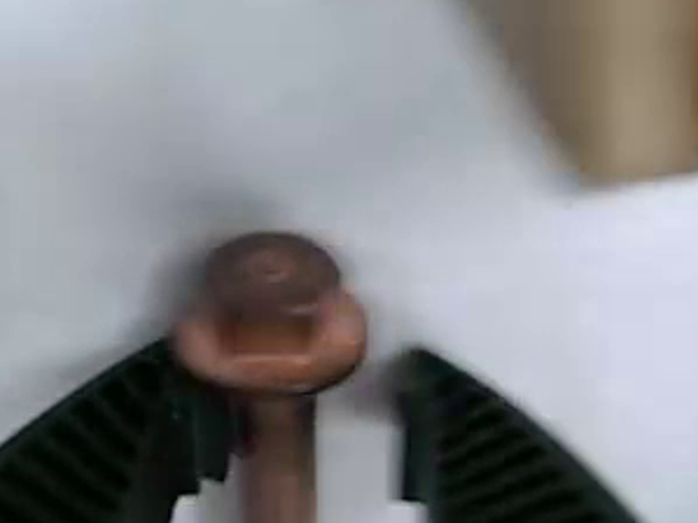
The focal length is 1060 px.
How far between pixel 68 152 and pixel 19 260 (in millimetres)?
17

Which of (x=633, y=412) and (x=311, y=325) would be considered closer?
(x=311, y=325)

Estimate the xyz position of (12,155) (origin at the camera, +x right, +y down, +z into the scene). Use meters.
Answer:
(-0.041, -0.013, 0.125)

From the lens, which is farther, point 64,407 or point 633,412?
point 633,412

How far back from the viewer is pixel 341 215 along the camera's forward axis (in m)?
0.13

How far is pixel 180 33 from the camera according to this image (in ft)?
0.39

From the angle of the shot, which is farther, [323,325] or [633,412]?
[633,412]

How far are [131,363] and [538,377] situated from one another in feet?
0.18

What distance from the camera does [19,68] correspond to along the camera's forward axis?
0.392ft

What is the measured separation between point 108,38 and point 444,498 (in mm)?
62

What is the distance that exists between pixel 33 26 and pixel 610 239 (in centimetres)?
7.5

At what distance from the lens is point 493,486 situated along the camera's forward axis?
10.7 centimetres

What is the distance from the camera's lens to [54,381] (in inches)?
5.56

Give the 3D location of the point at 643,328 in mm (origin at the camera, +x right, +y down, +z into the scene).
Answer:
(38, 8, 142)

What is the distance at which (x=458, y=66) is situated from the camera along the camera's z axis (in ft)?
0.40

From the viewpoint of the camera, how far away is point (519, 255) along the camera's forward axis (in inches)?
5.35

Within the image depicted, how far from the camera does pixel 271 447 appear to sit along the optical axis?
0.412ft

